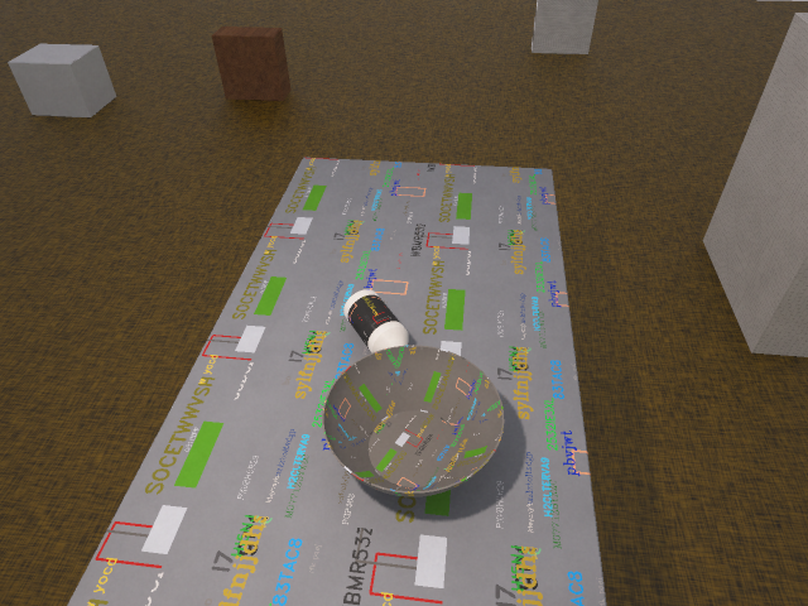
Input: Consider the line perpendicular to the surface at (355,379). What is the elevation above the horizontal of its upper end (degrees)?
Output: About 26 deg.
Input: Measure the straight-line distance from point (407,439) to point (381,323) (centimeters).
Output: About 18.2 centimeters.
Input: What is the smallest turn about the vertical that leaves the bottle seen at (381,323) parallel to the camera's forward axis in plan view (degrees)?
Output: About 29 deg.
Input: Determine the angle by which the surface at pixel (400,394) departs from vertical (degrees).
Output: About 40 deg.
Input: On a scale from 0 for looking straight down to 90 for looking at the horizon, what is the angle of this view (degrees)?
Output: About 48 deg.
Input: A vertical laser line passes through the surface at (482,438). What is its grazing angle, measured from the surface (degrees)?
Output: About 35 deg.
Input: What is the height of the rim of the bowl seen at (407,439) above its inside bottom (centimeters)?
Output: About 7.9 centimeters.
